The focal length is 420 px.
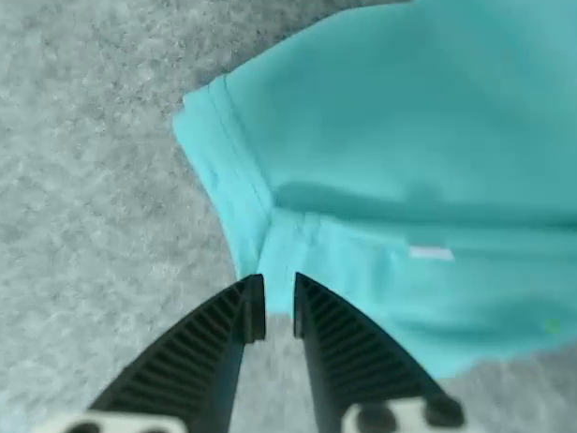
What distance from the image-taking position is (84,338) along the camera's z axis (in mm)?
202

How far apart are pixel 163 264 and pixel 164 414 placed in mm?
112

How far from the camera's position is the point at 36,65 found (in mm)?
159

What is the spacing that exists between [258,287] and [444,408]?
63 mm

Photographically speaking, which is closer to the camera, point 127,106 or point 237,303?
point 237,303

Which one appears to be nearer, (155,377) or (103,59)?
(155,377)

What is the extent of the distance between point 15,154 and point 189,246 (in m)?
0.08

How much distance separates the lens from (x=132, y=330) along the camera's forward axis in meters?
0.20

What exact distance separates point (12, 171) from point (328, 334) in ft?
0.49

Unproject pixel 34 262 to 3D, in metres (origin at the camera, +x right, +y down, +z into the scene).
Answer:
(-0.112, 0.020, 0.188)

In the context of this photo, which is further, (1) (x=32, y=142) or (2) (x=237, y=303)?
(1) (x=32, y=142)

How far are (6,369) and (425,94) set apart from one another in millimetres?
230

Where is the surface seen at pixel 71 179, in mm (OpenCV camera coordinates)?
(-89, -15, 174)

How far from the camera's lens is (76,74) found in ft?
0.53

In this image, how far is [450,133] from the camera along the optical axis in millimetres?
153

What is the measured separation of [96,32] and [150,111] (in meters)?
0.03

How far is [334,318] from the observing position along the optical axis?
110 millimetres

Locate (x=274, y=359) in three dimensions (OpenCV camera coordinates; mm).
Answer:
(-6, 65, 194)

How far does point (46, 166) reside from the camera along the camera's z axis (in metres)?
0.17

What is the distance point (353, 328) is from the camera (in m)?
0.10

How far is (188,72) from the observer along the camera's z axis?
0.529 feet
